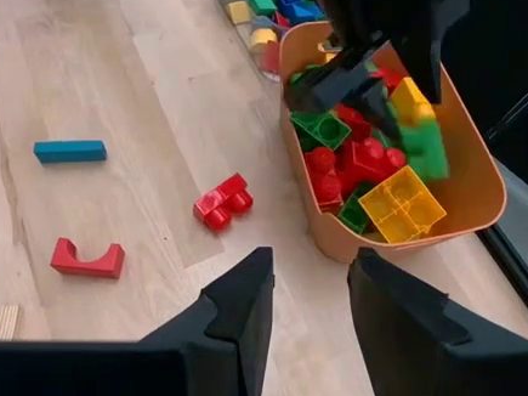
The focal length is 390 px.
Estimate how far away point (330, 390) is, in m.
0.392
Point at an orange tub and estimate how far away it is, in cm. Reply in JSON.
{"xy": [471, 194], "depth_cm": 42.9}
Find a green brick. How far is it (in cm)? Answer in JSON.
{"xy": [264, 6], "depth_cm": 57.4}
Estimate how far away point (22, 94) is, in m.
0.492
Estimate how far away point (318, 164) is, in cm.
43.4
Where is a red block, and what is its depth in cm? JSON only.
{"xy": [228, 202], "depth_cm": 44.9}
